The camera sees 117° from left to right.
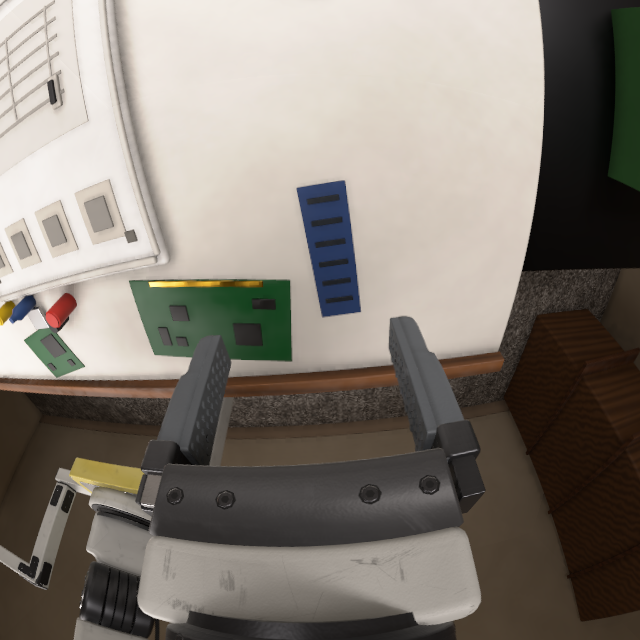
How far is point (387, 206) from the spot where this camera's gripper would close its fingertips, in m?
0.303

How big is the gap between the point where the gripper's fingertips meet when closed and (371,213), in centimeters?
29.8

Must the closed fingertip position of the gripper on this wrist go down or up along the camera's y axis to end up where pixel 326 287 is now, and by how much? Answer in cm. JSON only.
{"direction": "up", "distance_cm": 5.5}

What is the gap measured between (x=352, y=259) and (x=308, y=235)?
68 millimetres

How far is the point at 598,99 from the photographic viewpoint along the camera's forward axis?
301 mm

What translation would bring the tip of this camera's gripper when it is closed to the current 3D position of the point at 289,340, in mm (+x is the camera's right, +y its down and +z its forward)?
(-43, 24, 373)

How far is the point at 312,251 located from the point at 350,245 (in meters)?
0.051

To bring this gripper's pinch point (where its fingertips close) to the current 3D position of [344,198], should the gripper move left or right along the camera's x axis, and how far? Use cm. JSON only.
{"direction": "right", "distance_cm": 3.6}

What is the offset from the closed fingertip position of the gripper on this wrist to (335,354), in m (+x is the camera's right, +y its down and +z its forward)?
(0.032, 0.049, 0.397)

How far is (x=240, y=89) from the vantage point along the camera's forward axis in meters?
0.282

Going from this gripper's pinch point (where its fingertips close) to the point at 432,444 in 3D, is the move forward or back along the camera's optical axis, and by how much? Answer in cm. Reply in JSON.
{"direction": "back", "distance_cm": 4.6}

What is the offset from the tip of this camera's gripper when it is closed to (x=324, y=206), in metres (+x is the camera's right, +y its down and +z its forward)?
(0.011, -0.150, 0.242)

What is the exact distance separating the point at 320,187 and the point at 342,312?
0.625 ft

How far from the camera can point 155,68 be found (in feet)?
0.826

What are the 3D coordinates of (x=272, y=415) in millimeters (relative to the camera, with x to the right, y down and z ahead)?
(-292, 587, 1855)

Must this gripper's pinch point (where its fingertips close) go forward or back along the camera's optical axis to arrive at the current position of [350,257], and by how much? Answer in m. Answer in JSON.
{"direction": "forward", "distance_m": 0.286}

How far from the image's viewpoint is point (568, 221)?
0.457 metres

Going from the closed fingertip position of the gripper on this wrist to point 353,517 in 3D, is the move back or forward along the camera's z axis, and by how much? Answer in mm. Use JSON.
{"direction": "back", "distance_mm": 76}

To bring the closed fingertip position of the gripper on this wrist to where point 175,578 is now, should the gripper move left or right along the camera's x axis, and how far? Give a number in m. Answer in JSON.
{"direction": "left", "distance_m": 0.023}

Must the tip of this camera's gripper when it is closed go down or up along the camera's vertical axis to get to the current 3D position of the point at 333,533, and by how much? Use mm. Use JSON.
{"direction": "down", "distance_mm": 33}
